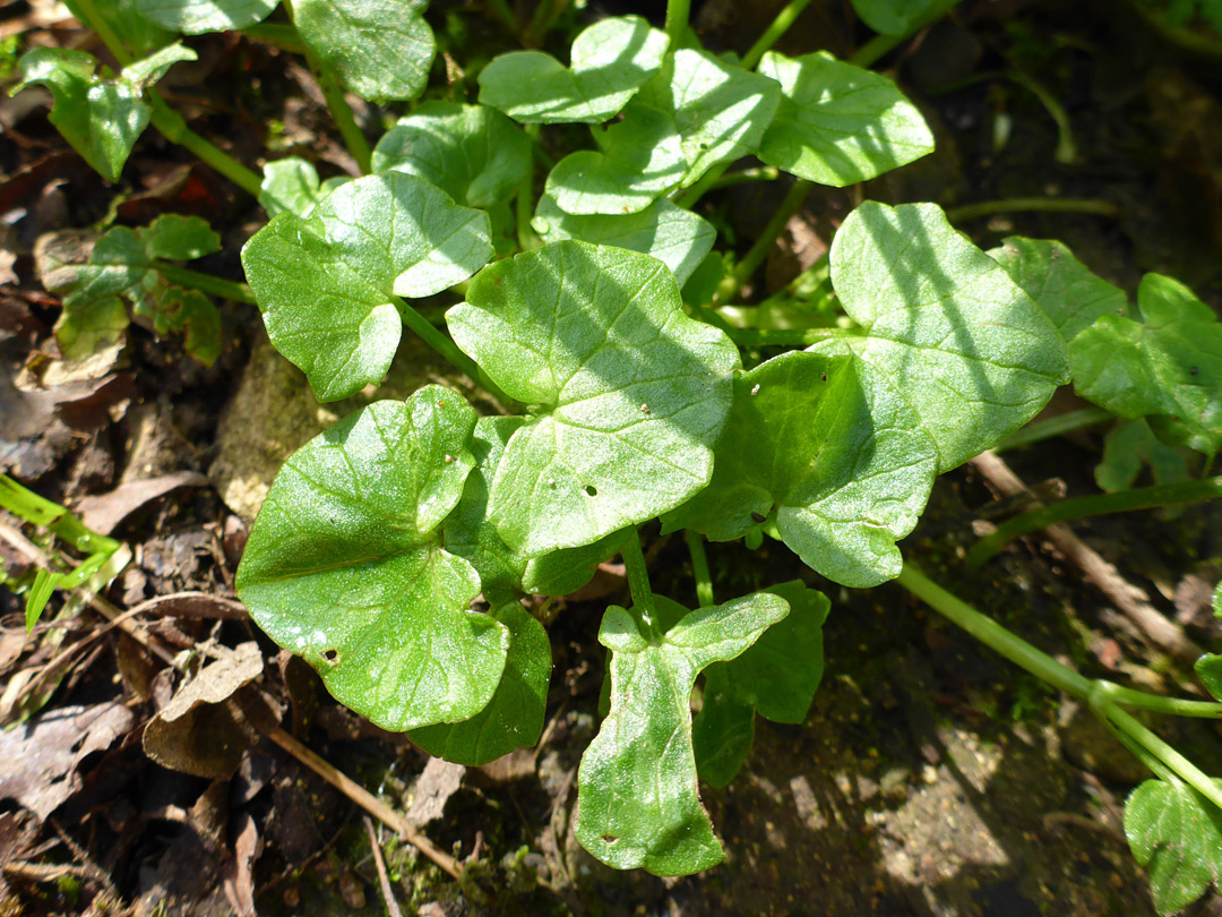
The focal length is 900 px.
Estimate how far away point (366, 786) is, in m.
0.106
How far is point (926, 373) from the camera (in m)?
0.090
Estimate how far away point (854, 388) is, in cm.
8.6
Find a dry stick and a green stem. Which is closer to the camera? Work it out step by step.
Dry stick: at (1099, 570), depth ≈ 11.7 cm
Green stem: at (1033, 207), depth ≈ 14.0 cm
Depths: 11.7 < 14.0
Closer to the camera: dry stick
